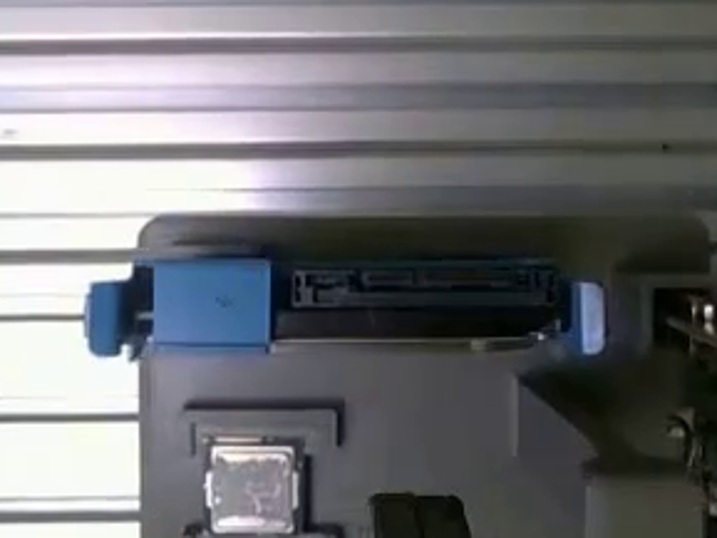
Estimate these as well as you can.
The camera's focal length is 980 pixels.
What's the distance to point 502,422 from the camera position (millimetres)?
374 mm
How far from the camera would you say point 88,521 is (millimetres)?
378 mm
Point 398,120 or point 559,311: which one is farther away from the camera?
Point 398,120
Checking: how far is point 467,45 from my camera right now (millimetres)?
373 mm
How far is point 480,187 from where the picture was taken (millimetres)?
376 mm
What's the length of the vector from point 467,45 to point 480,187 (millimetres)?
54 mm
